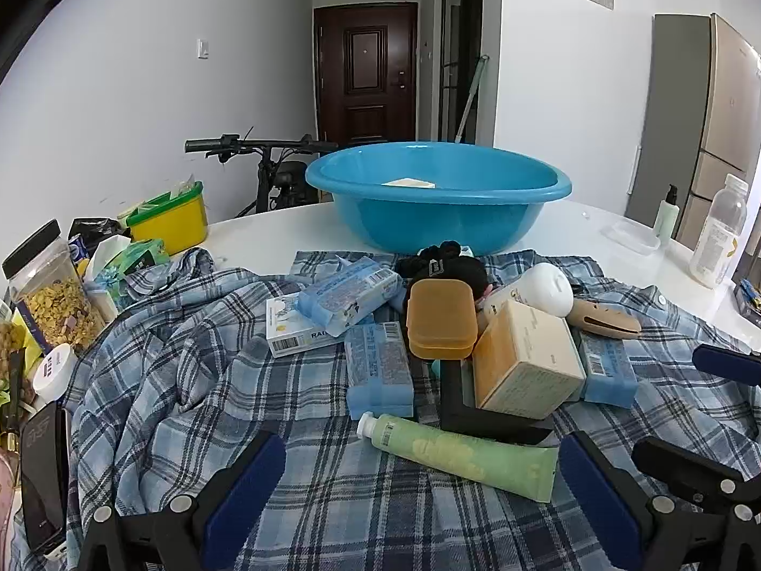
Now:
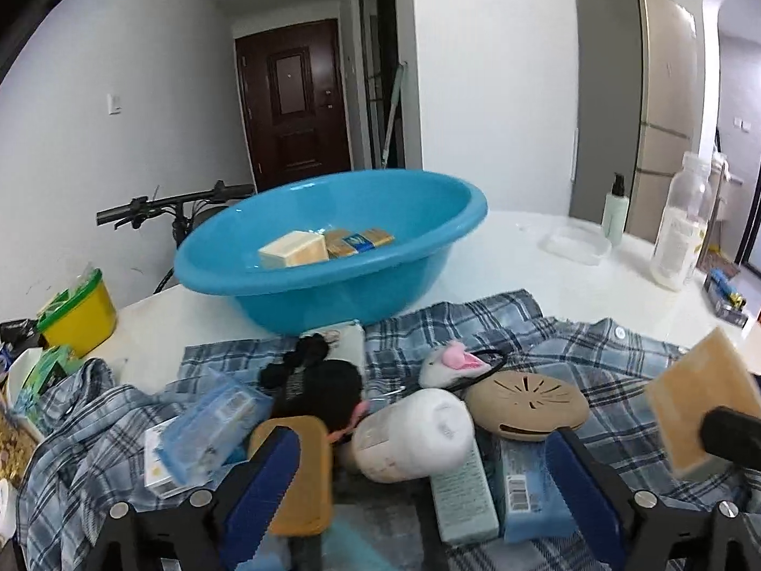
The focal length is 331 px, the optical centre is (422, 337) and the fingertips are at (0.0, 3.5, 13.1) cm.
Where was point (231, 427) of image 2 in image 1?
[376, 292]
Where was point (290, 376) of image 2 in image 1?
[429, 263]
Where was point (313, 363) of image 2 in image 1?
[451, 256]
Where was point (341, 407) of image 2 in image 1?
[476, 284]
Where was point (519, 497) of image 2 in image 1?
[597, 366]
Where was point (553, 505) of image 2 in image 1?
[621, 376]
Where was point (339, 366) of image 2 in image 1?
[473, 260]
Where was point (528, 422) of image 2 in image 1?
[605, 318]
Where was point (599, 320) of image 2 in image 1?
[647, 286]
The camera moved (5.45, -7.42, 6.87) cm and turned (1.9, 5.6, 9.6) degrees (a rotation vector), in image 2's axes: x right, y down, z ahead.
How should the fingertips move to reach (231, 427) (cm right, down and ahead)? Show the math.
In image 1: (376, 292)
Lens distortion: too large to triangulate
Estimated depth ≈ 17.4 cm
Right of the camera ≈ -11.7 cm
Down from the camera ≈ 5.6 cm
From the fingertips = (right, down, depth) - fingertips = (-11.7, 5.6, 17.4) - (0.0, 3.5, 13.1) = (-11.7, 2.1, 4.3) cm
Would closing now pinch that exact spot? no
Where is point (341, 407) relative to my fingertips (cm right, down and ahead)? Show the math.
In image 1: (476, 284)
Lens distortion: small
With the camera's turn undone = (476, 284) rotated by (-1.9, -5.6, -9.6) degrees = (435, 290)
Parallax in y = 290 - 407 = -117 px
Pixels from centre = 290 - 337 = -47 px
Depth = (focal length × move down - pixels from centre × move ahead) / parallax = (331 × (-7.42) - (-47) × 6.87) / (-117) = (-2456.02 - (-322.89)) / (-117) = -2133.13 / (-117) = 18.2 cm
Right of the camera ≈ -4.6 cm
Down from the camera ≈ 4.0 cm
From the fingertips = (right, down, depth) - fingertips = (-4.6, 4.0, 18.2) - (0.0, 3.5, 13.1) = (-4.6, 0.5, 5.1) cm
Would closing now pinch that exact spot? no
